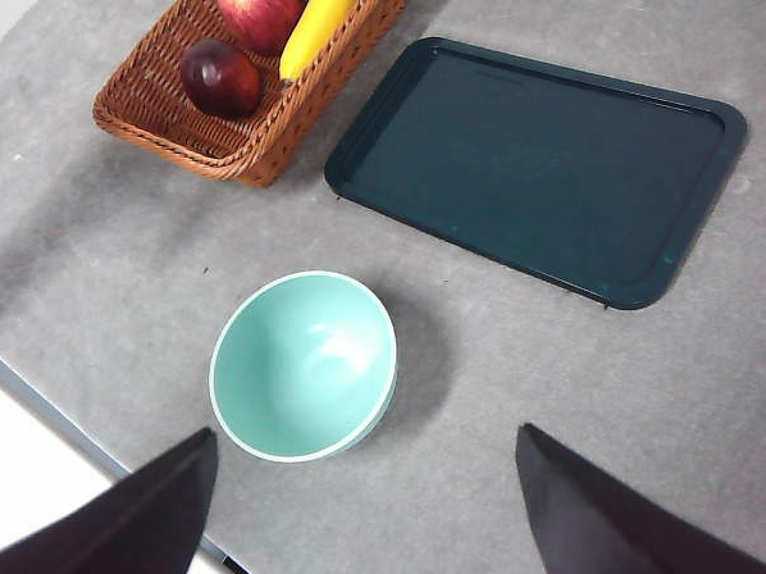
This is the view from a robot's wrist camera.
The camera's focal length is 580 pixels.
Projected onto the approach axis, the distance from the fingertips to the dark green flat tray at (542, 159) comes to 31.8cm.
With the gripper as reference, the dark green flat tray at (542, 159) sits to the right.
In the eye-in-hand camera, the up/down gap between the gripper's aim and the dark green flat tray at (542, 159) is 2.0cm up.
